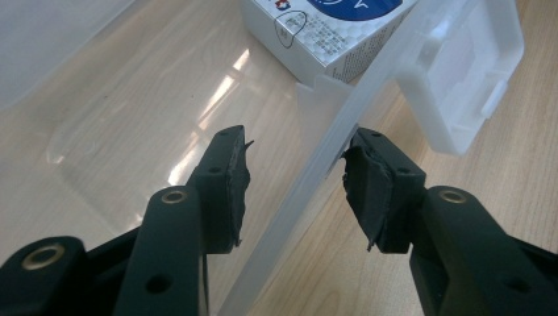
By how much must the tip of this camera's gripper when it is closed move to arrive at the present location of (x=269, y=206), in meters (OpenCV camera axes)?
(-0.016, 0.026, 0.057)

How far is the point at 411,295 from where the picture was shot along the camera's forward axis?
0.14m

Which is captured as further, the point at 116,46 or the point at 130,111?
the point at 116,46

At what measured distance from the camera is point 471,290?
0.166 feet

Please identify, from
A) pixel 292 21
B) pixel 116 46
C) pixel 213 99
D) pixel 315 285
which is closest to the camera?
pixel 315 285

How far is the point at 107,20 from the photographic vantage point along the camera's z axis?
0.25 m

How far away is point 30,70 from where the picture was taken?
237 millimetres

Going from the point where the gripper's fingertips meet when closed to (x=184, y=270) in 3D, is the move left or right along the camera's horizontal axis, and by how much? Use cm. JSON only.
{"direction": "left", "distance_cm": 2.8}

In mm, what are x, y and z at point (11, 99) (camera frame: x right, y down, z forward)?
(-214, -47, 227)

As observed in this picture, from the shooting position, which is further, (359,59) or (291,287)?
(359,59)

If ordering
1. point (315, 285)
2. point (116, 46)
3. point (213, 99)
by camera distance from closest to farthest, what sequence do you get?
point (315, 285)
point (213, 99)
point (116, 46)

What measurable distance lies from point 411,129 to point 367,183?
4.25 inches

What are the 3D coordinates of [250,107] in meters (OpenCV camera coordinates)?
(-0.020, -0.035, 0.198)

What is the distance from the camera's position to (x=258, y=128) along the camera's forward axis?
19.0cm

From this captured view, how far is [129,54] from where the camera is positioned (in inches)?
9.11

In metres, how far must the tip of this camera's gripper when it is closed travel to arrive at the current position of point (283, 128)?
0.08

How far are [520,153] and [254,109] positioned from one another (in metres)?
0.16

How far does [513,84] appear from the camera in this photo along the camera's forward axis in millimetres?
183

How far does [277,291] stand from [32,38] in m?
0.30

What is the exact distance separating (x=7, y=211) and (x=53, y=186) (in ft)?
0.10

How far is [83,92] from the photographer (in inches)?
8.68

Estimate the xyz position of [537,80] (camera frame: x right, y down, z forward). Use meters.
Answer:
(0.166, -0.050, 0.182)

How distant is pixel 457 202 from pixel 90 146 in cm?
22.0

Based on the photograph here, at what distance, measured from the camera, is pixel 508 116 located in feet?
0.57

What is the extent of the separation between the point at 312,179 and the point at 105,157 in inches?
6.27

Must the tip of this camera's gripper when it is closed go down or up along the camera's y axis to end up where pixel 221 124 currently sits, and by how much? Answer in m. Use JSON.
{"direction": "up", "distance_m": 0.025}
